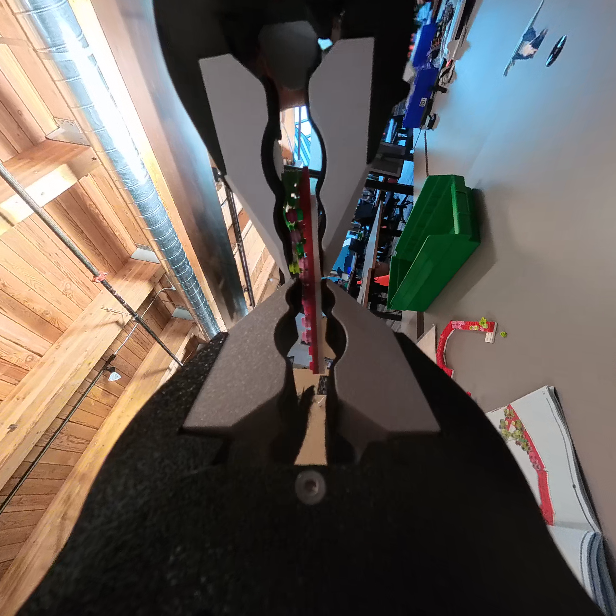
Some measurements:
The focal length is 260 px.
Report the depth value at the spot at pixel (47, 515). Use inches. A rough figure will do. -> 103
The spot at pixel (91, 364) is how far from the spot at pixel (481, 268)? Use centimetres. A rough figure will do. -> 302
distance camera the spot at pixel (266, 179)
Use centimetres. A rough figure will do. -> 12
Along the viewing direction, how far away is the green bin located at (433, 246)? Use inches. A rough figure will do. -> 21
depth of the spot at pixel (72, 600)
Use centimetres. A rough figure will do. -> 4
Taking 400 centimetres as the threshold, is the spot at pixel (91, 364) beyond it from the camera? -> no
